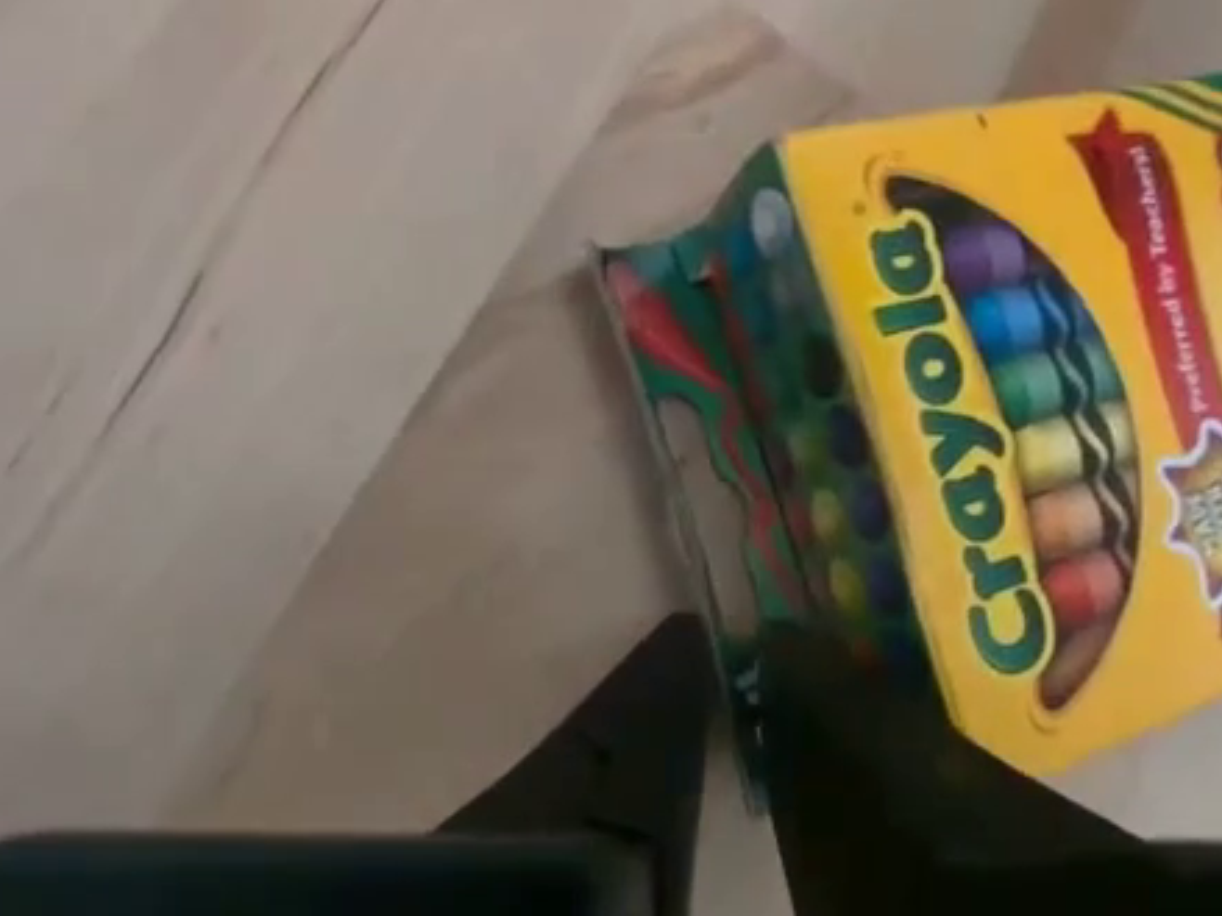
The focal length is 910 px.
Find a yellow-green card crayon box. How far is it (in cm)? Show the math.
Position in the image: (1075, 327)
Opposite edges: (969, 110), (1191, 704)
Size in pixels = sqrt((1191 - 969)^2 + (704 - 110)^2) = 634 px
True size: about 6.5 cm
Distance = focal length * true size / size in pixels = 910 * 6.5 / 634 = 9.3 cm
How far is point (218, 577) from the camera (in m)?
0.089
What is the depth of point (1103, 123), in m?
0.096
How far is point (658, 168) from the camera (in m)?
0.109
